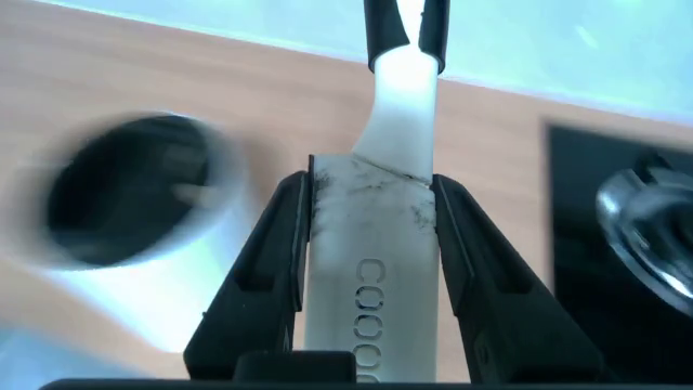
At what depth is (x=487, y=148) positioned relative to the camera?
565 mm

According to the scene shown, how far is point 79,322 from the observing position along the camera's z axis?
0.405 meters

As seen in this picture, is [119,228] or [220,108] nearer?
[119,228]

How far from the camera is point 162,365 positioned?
37.3cm

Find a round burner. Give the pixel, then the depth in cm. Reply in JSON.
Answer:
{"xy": [650, 218], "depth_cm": 44.4}

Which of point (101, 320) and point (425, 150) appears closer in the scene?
point (425, 150)

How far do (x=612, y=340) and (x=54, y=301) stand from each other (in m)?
0.651

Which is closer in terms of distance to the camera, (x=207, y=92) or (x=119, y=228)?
(x=119, y=228)

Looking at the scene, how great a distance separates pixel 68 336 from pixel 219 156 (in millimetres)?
312

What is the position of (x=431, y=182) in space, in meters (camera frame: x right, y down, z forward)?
(0.032, -0.005, 0.130)

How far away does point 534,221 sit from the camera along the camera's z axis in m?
0.480

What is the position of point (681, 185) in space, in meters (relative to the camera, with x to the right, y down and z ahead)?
(0.457, -0.014, 0.471)

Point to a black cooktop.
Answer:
(585, 326)

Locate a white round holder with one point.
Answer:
(130, 291)

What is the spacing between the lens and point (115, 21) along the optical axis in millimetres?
756

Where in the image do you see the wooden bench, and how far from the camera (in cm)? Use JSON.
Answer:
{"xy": [270, 98], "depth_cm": 65.6}

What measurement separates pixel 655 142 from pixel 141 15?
0.956 meters

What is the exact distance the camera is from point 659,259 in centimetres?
41.9

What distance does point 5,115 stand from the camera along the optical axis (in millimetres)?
642

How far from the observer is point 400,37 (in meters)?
0.133

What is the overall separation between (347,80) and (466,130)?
0.234 m

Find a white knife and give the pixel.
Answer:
[374,271]
